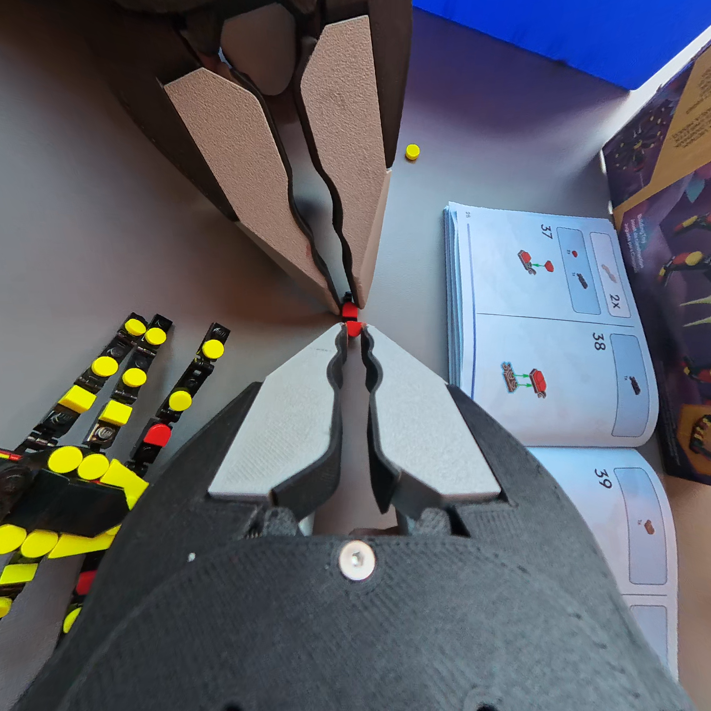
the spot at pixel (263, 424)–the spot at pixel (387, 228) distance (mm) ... 136
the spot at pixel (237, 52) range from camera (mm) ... 105
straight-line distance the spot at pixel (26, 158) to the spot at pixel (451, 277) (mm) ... 235
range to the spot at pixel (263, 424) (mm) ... 80
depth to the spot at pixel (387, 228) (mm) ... 171
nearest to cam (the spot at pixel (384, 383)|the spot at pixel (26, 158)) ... spot at pixel (384, 383)
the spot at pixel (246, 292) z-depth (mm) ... 159
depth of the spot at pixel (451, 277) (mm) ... 163
